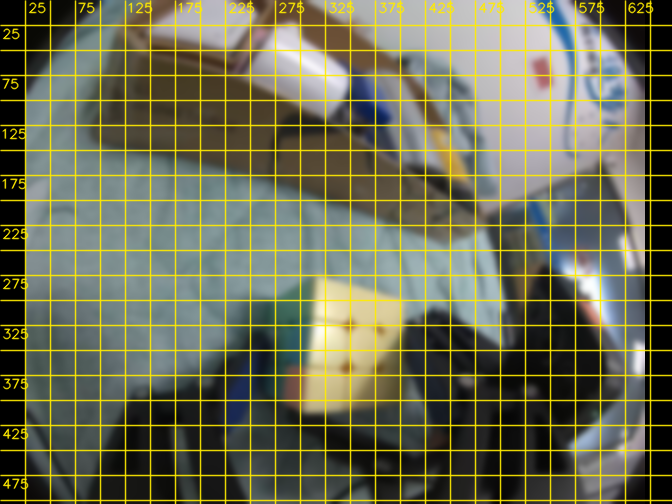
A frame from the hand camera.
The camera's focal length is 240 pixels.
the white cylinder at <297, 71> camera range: 10.0 cm.
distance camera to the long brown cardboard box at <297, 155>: 15.2 cm.
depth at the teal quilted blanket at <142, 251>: 10.2 cm.
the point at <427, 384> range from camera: 8.7 cm.
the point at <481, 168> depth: 59.9 cm.
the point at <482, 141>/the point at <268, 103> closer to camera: The point at <268, 103>.
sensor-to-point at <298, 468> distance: 12.0 cm.
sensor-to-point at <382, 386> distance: 10.8 cm.
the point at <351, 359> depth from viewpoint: 10.3 cm.
